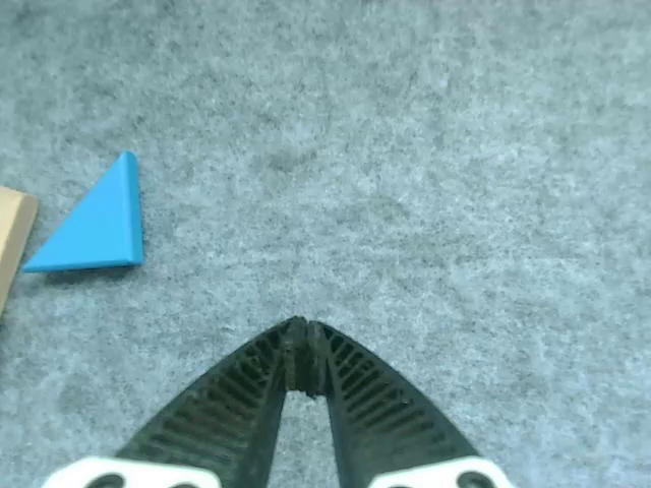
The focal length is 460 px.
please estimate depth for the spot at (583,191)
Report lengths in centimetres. 14.8 cm
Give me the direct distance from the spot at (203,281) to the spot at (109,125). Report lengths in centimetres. 5.9 cm
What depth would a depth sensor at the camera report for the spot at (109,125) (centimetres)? 14.9 cm
